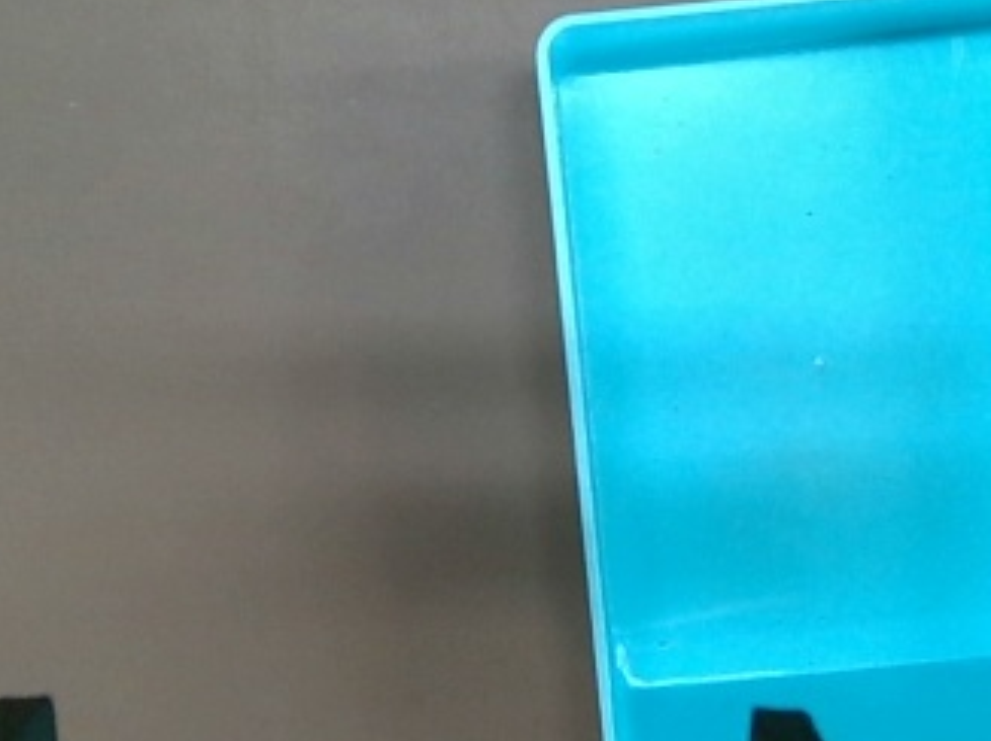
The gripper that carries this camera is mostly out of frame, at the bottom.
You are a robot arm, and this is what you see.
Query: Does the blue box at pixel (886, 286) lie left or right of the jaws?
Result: right
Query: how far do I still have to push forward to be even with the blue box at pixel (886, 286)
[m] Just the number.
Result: 0.383
